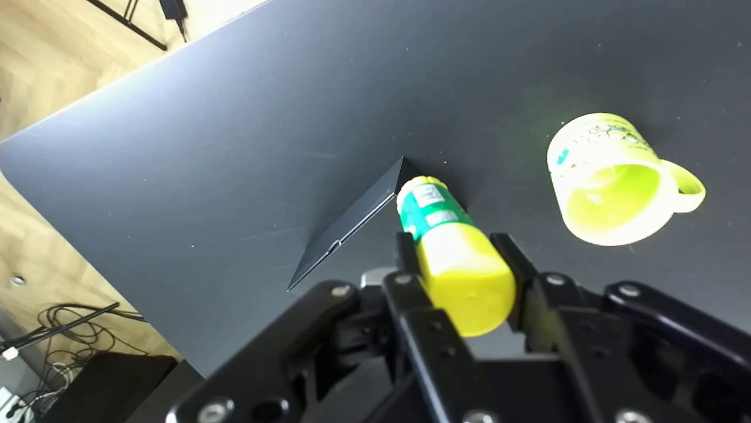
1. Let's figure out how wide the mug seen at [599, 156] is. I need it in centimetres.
12.4 cm
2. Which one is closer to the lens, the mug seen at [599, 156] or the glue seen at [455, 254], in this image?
The glue
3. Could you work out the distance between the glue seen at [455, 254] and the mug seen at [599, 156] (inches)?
10.4 in
